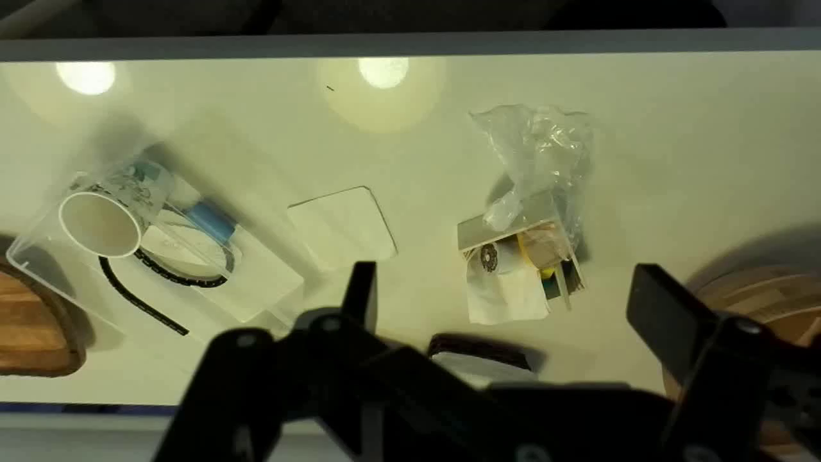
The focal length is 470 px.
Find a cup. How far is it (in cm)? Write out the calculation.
Position in the image: (106, 213)
Opposite edges: (85, 249), (138, 160)
Span in pixels = √((138 - 85)² + (249 - 160)²) = 104 px
Physical span ≈ 12.1 cm
Distance from the camera = focal length × physical span / span in pixels = 470 × 12.1 / 104 = 54.7 cm
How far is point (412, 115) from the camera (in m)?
0.560
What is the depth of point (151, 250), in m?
0.687
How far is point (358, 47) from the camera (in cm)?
53.2
